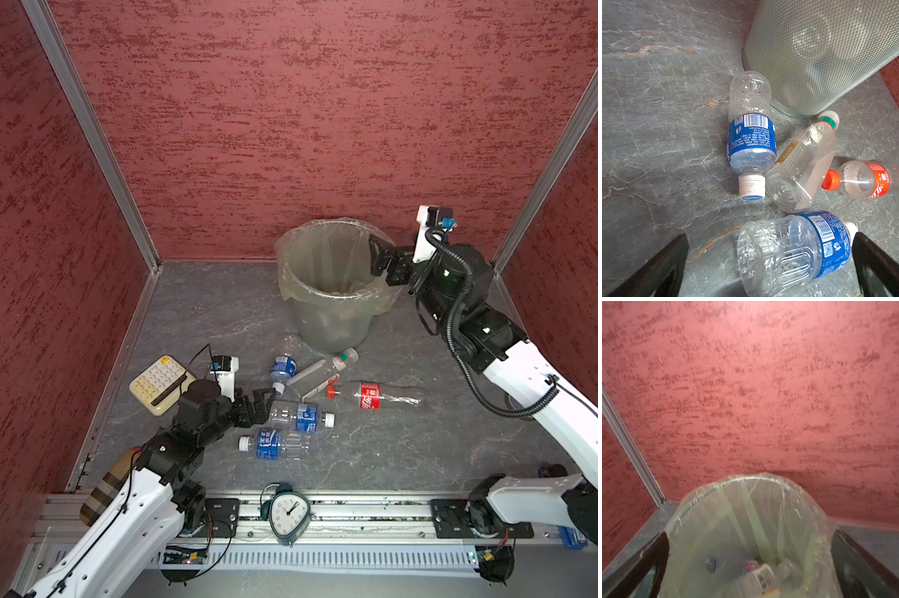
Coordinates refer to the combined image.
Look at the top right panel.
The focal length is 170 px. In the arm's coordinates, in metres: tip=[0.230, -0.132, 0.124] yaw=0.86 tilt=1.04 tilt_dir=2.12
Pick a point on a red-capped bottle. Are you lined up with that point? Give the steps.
Red-capped bottle: at (866, 179)
Spot straight below the gripper: (718, 245)
Error right in the picture ≈ 0.213 m
Error up in the picture ≈ 0.085 m
Picture right, in the arm's axes = (cos(yaw), sin(yaw)) = (cos(0.86), sin(0.86)) = (0.652, 0.758)
Picture up, in the arm's axes = (-sin(yaw), cos(yaw)) = (-0.758, 0.652)
Move = error right × picture right + error up × picture up = 0.213 × (0.652, 0.758) + 0.085 × (-0.758, 0.652) = (0.074, 0.217) m
Target = tip + move = (0.230, -0.132) + (0.074, 0.217) = (0.304, 0.085) m
Distance to move = √(0.074² + 0.217²) = 0.229 m
Lined up (within 0.02 m)? 0.229 ≥ 0.02, so no
